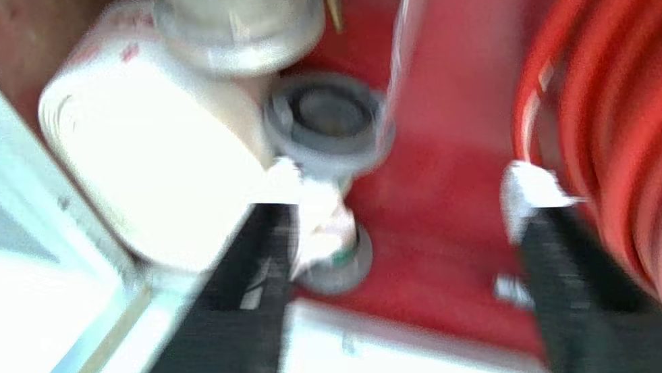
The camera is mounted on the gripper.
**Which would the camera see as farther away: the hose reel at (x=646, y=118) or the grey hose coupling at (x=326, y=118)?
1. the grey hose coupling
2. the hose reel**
1.

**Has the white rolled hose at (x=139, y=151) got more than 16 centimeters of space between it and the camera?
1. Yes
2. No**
1.

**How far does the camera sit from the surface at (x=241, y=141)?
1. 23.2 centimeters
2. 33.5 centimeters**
2.

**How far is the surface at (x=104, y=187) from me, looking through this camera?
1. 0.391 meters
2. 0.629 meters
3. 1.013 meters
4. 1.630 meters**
1.

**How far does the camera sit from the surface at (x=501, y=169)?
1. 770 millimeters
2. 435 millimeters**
2.

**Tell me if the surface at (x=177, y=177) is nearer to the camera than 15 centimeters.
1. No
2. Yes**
1.

